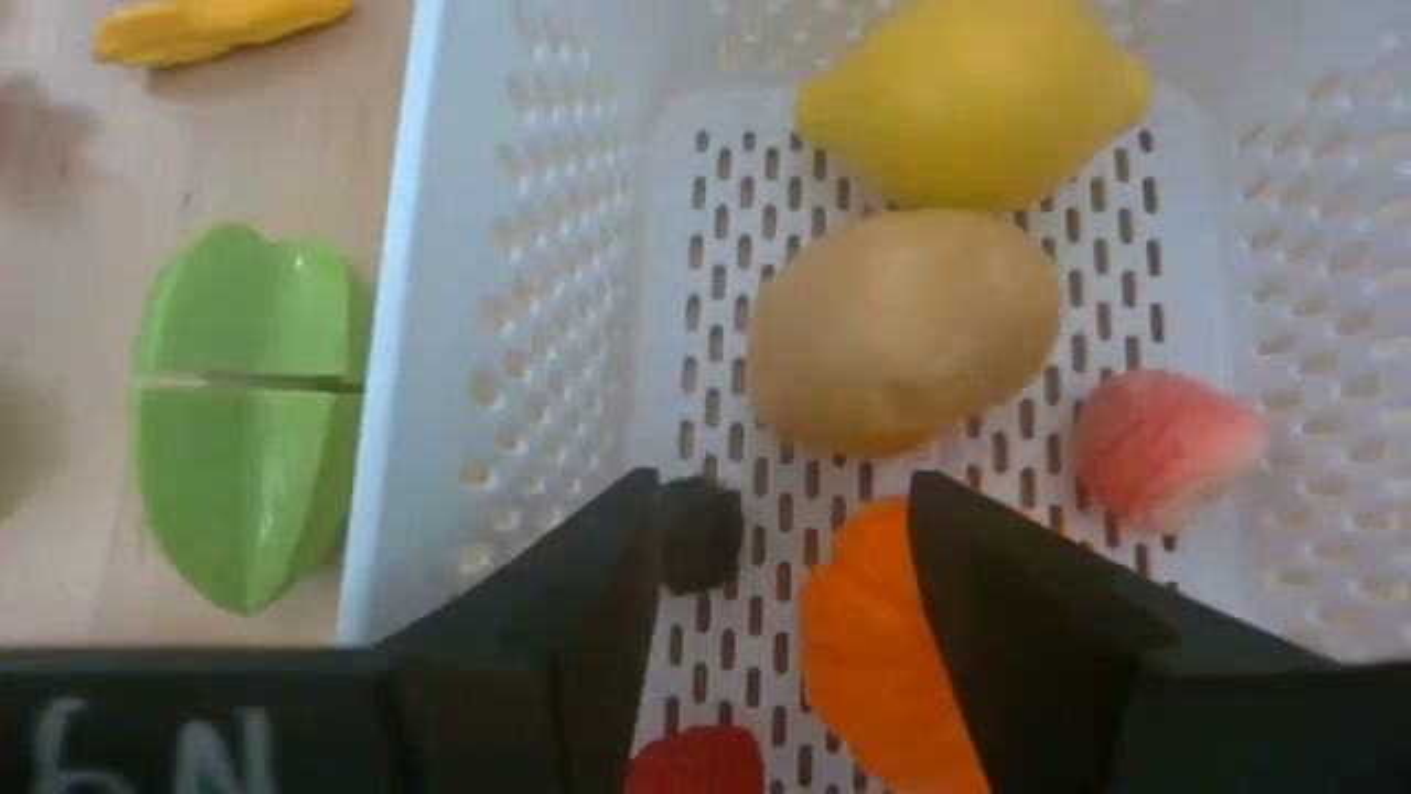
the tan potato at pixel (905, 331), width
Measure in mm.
41 mm.
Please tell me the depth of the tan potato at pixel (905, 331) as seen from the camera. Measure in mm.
123 mm.
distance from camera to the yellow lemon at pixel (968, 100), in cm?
13 cm.
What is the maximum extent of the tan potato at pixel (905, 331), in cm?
6 cm.
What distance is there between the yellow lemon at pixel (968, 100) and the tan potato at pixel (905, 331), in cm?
4 cm.
